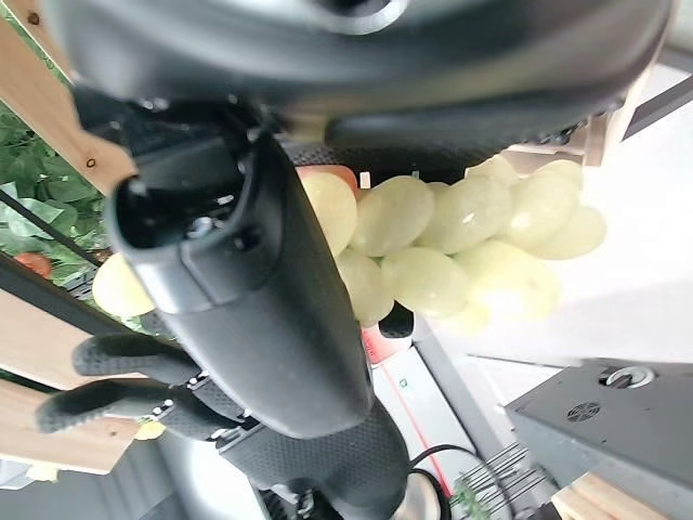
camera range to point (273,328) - 6.4 cm
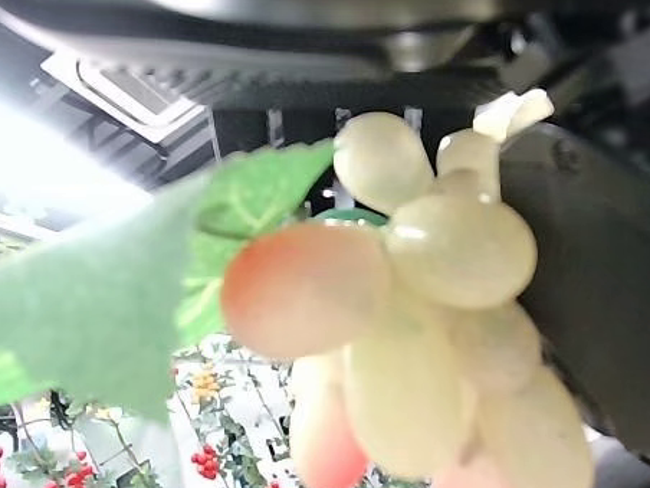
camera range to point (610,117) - 5.7 cm
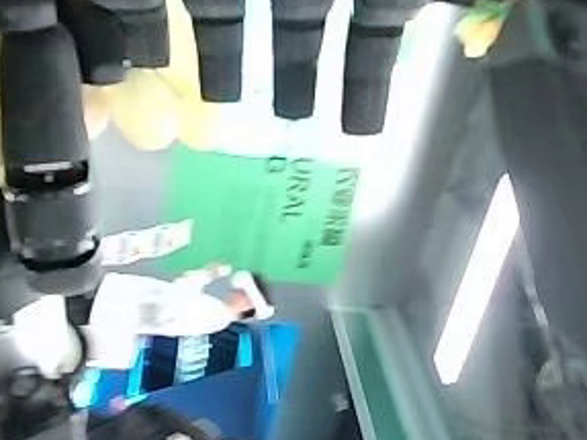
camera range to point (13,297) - 28.2 cm
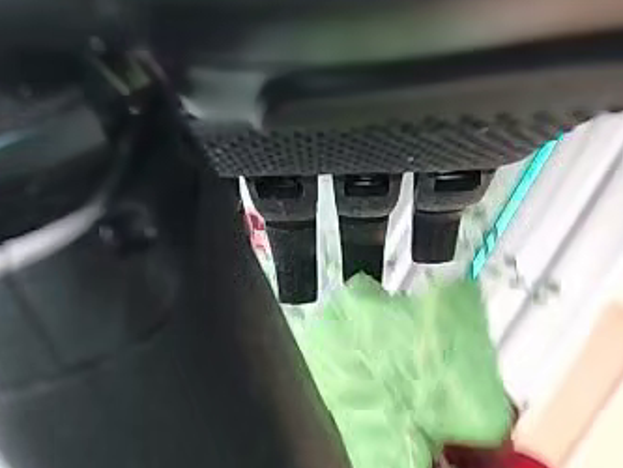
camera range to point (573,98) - 6.2 cm
